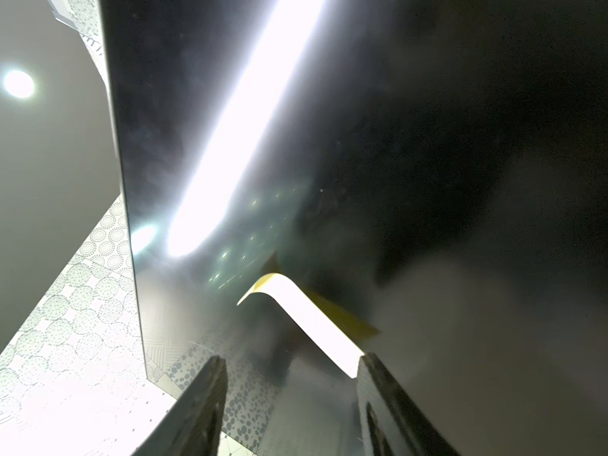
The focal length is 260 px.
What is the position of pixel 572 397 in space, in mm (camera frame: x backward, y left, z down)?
(-102, -99, 59)

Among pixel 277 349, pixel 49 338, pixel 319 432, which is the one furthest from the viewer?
pixel 49 338

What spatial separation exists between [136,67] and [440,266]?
0.12 metres

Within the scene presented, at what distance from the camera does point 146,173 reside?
0.11m

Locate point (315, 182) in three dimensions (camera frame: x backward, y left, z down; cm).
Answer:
(-8.8, -0.4, -1.5)

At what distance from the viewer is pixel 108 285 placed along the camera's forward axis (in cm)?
72.5

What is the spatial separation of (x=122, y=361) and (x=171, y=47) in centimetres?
85.7

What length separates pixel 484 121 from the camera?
0.206 ft

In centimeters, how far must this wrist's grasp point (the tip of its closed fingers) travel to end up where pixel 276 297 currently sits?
4.2

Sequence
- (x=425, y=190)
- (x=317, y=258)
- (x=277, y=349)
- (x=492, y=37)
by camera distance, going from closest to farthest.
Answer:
(x=492, y=37) → (x=425, y=190) → (x=317, y=258) → (x=277, y=349)

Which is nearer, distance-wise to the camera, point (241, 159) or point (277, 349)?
point (241, 159)

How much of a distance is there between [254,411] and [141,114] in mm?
272

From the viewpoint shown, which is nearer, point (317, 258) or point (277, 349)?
point (317, 258)

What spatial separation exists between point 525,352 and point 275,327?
0.368 ft

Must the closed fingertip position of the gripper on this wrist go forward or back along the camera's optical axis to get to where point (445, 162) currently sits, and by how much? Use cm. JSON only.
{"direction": "back", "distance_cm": 2.5}

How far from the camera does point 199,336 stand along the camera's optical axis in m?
0.20

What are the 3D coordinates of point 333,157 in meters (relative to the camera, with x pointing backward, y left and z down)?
(-0.080, -0.009, -0.021)

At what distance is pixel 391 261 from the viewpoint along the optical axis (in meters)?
0.10

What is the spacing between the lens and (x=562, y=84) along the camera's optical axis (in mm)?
55

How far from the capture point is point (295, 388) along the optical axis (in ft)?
0.63

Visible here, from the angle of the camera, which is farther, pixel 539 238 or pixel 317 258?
pixel 317 258

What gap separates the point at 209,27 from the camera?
2.76 inches

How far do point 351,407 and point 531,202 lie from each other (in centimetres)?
16.0

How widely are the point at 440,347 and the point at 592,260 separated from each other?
0.06 m

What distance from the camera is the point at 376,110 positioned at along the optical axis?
69 millimetres

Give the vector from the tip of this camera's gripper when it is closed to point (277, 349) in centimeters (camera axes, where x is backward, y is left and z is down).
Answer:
(-7.0, 1.2, 2.4)

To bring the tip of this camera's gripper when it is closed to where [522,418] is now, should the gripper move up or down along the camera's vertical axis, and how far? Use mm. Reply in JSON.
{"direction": "down", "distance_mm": 28}
